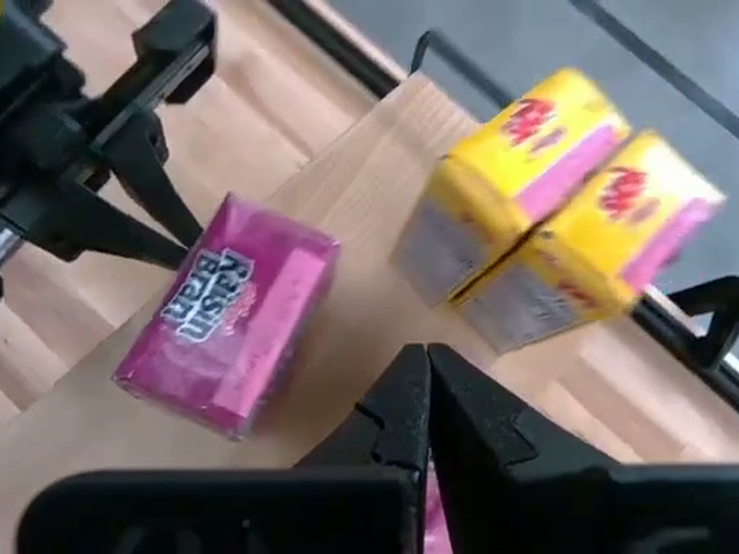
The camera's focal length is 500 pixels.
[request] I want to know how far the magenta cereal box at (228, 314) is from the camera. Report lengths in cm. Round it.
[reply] around 15 cm
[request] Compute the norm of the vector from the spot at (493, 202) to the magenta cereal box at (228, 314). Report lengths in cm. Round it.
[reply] around 9 cm
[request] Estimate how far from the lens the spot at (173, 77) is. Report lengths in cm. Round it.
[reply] around 23 cm
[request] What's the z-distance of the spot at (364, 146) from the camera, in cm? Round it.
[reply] around 31 cm
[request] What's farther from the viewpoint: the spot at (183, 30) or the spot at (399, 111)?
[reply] the spot at (399, 111)
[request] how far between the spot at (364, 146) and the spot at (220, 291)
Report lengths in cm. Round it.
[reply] around 18 cm
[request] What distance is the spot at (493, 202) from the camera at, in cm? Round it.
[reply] around 17 cm
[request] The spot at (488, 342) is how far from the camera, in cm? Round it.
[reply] around 28 cm
